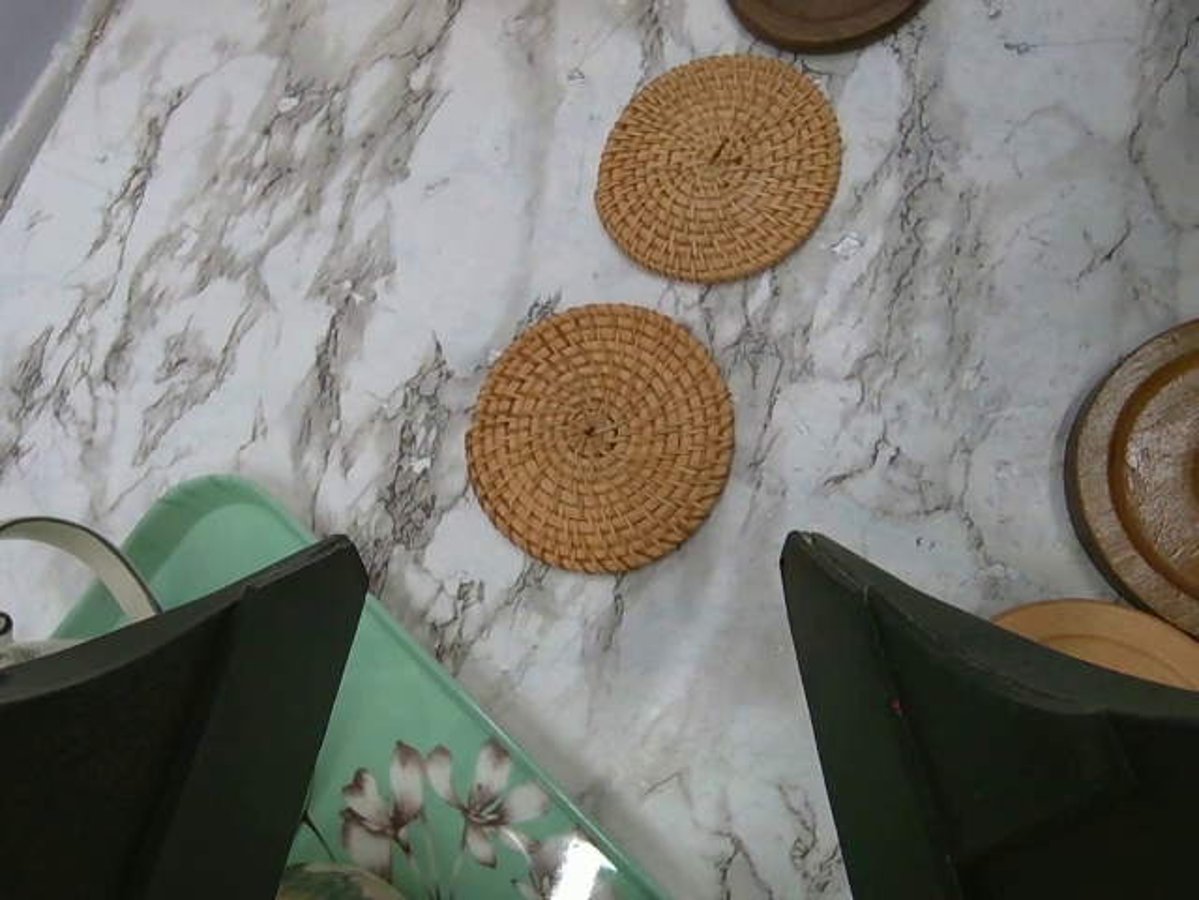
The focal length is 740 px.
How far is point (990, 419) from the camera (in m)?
0.26
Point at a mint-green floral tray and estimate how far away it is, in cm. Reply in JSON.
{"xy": [426, 797], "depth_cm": 27.9}
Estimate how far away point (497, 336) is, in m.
0.31
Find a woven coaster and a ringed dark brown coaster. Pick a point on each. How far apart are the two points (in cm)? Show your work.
Woven coaster: pixel (602, 430), depth ≈ 28.6 cm
Ringed dark brown coaster: pixel (1134, 439), depth ≈ 23.6 cm
Difference across the image ≈ 17.3 cm
Depth difference = 28.6 − 23.6 = 5.0 cm
Total distance = √(difference across the image² + depth difference²) = √(17.3² + 5.0²) = 18.0 cm
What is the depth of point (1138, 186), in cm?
25.8
